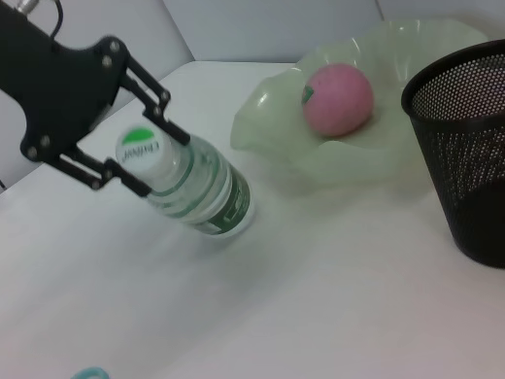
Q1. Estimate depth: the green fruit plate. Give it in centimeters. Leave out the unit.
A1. 54.1

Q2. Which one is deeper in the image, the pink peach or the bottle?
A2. pink peach

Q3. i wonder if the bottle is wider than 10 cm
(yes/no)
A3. no

